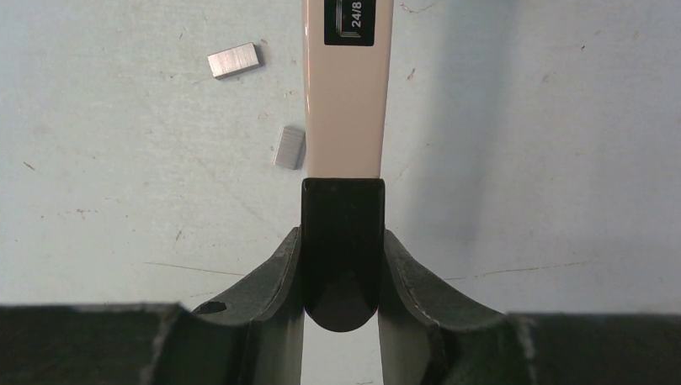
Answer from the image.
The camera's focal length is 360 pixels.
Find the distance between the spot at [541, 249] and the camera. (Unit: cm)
Estimated at 21.2 cm.
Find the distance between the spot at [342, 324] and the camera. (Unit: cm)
Estimated at 12.6 cm.
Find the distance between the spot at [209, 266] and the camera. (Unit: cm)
Estimated at 21.7 cm.
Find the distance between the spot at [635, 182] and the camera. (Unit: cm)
Estimated at 20.7 cm.
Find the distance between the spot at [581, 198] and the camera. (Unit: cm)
Estimated at 20.9 cm.
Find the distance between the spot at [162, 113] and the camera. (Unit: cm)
Estimated at 20.9 cm.
